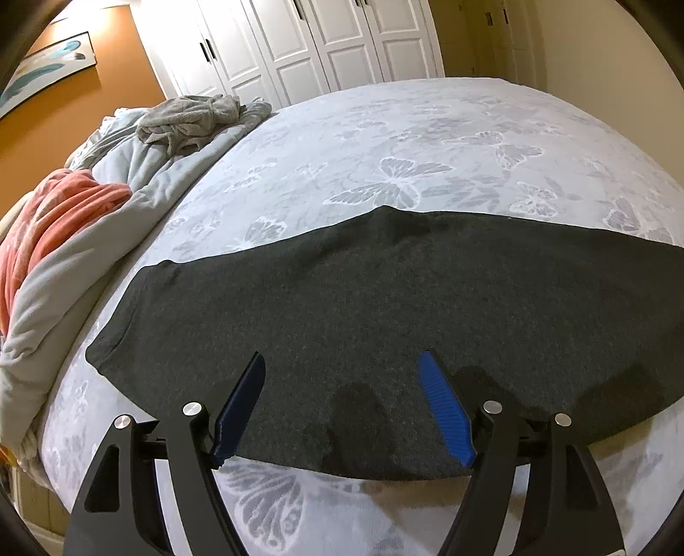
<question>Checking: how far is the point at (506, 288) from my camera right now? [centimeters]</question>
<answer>16.2</answer>
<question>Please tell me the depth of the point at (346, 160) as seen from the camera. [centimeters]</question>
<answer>39.6</answer>
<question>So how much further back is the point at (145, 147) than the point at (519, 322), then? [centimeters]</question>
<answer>59.5</answer>
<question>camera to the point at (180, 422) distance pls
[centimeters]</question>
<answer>6.1</answer>
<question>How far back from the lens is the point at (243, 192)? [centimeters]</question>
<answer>43.7</answer>
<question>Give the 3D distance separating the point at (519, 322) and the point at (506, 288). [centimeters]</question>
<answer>2.9</answer>
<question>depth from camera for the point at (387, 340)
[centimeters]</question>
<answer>16.3</answer>
